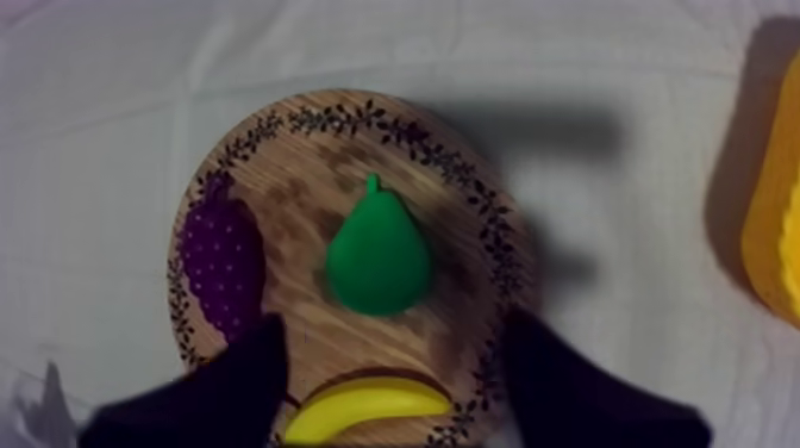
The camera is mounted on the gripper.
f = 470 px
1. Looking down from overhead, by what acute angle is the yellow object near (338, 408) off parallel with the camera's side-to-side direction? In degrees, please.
20 deg.
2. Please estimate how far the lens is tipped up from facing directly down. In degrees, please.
16 deg.
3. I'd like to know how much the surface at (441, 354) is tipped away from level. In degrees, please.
7 deg.
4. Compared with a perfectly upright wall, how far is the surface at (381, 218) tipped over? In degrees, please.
53 deg.
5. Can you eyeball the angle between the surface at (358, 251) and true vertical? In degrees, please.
74 deg.
